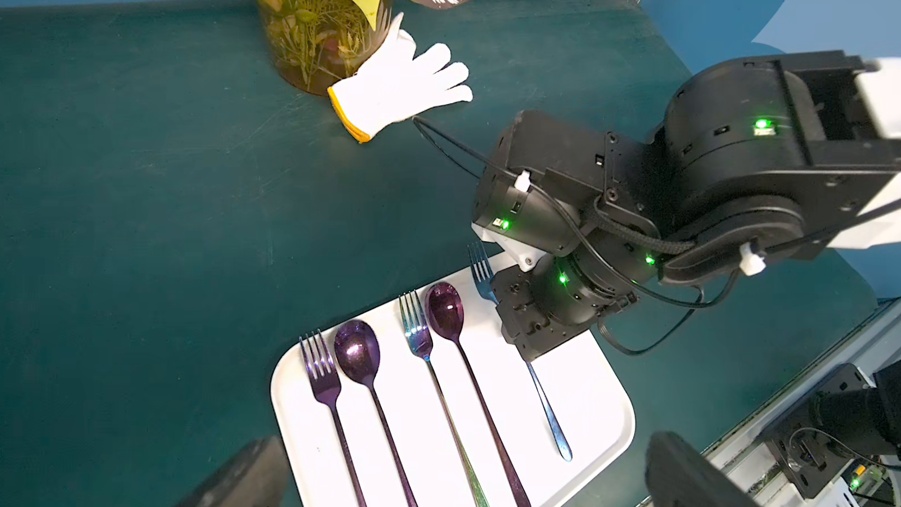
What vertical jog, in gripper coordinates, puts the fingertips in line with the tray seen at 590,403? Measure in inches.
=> For the arm to point straight at the tray seen at 590,403, its up/down shift in the gripper frame is 9.5 in down.
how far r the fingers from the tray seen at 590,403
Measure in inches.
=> From the end effector fingertips to the tray seen at 590,403 it is 13.4 in.
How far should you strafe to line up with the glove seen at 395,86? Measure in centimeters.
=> The TCP must translate sideways to align with the glove seen at 395,86, by 8.7 cm left.
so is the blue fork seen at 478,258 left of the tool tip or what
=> No
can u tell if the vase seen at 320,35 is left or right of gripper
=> To grasp the vase seen at 320,35, the jaws have to slide left.
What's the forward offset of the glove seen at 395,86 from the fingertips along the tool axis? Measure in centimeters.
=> To be level with the glove seen at 395,86, the gripper must still advance 42.9 cm.
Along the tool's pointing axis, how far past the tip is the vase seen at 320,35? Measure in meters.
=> In the gripper's forward direction, the gap from the tips to the vase seen at 320,35 measures 0.379 m.
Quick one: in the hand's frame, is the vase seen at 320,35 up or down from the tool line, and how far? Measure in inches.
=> For the arm to point straight at the vase seen at 320,35, its up/down shift in the tool frame is 2.9 in up.
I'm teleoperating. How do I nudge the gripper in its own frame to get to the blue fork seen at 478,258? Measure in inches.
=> In gripper coordinates, the offset from the fingertips to the blue fork seen at 478,258 is 0.6 in right, 5.3 in down and 11.7 in forward.
